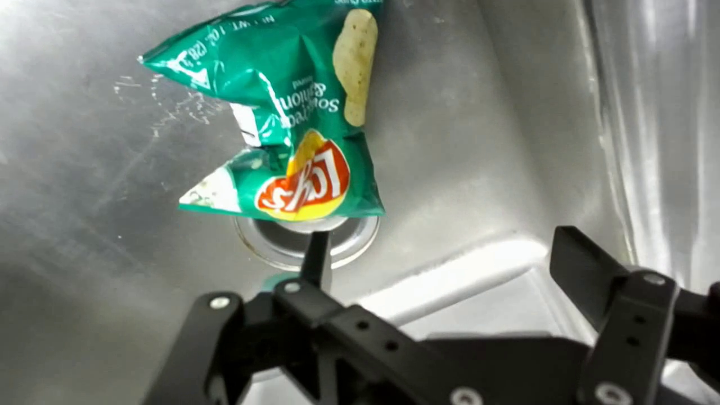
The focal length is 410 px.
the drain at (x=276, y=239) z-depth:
0.35 m
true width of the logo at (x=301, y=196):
0.05 m
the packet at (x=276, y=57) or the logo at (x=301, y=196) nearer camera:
the packet
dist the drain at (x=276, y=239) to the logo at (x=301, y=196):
0.15 m
